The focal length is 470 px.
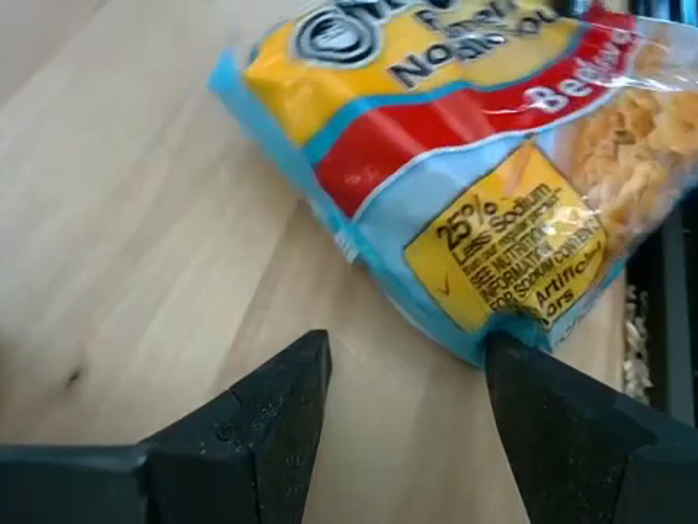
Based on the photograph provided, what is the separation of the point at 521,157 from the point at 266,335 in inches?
2.81

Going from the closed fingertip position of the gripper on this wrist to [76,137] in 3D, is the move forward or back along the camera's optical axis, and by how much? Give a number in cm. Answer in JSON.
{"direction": "forward", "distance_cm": 2.8}

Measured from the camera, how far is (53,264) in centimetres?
11.8

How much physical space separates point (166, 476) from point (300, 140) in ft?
0.283

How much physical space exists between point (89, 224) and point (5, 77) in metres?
0.064

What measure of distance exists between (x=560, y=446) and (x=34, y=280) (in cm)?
12.1

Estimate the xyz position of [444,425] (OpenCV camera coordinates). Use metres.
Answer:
(0.022, 0.038, 0.108)

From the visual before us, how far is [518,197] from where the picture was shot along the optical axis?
9.9 cm

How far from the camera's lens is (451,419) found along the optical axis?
0.108 metres

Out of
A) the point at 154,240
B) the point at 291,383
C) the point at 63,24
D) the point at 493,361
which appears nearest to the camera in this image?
the point at 291,383

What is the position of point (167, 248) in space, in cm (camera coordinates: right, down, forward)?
(-4.7, -0.4, 12.3)

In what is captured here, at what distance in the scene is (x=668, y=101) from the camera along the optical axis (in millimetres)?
111

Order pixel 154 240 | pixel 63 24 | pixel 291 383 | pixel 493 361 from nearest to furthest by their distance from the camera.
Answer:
pixel 291 383 → pixel 493 361 → pixel 154 240 → pixel 63 24

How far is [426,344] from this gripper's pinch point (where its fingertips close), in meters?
0.010

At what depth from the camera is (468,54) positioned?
4.51 inches

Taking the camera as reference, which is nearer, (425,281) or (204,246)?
(425,281)

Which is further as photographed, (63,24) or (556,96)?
(63,24)

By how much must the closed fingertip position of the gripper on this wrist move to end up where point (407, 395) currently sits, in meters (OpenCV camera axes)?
(0.001, 0.011, 0.001)

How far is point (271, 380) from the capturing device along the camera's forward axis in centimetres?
7.9

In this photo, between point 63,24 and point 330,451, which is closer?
point 330,451

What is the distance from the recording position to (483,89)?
0.359 ft

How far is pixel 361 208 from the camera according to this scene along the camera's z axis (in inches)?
4.17

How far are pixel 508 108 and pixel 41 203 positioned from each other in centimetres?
12.1

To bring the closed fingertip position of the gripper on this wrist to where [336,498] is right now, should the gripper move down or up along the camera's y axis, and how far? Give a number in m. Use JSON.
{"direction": "down", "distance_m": 0.029}

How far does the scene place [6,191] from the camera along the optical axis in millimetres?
127

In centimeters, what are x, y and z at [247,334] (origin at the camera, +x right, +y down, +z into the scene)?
(-2.4, 1.7, 11.4)

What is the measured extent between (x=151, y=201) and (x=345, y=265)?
5.6 centimetres
